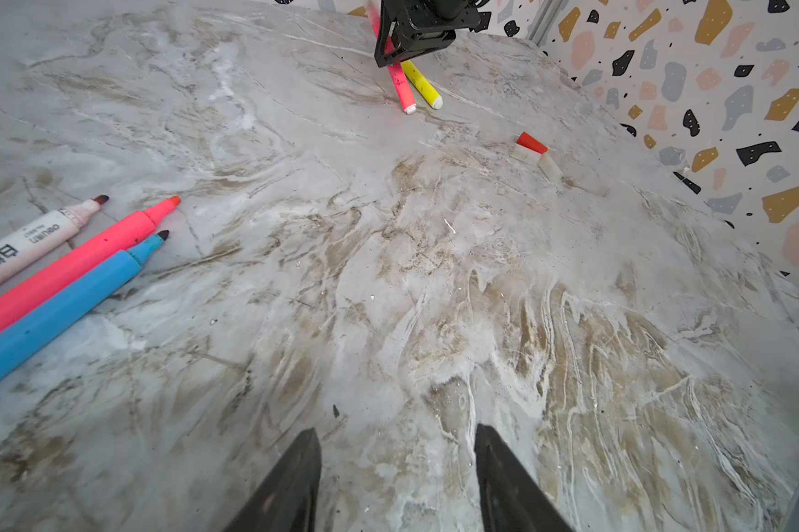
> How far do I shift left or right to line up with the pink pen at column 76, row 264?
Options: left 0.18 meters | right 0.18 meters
left 0.18 meters
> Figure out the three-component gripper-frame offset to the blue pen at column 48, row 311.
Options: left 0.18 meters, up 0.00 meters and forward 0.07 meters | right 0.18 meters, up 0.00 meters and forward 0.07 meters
left 0.18 meters, up 0.00 meters and forward 0.07 meters
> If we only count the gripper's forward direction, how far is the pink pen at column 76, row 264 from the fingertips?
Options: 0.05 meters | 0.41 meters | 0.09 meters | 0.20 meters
0.09 meters
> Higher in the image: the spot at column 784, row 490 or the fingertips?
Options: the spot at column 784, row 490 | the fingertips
the fingertips
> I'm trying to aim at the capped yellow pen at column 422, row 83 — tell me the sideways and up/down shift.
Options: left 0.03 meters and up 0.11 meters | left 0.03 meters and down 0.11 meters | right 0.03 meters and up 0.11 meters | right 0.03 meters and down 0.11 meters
right 0.03 meters and up 0.11 meters
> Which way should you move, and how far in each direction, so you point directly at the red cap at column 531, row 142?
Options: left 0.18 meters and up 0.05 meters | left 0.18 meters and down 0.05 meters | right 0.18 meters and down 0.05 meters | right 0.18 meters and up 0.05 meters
right 0.18 meters and up 0.05 meters
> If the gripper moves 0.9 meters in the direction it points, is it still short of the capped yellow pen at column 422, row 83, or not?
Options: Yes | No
No
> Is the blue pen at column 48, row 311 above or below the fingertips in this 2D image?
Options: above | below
above
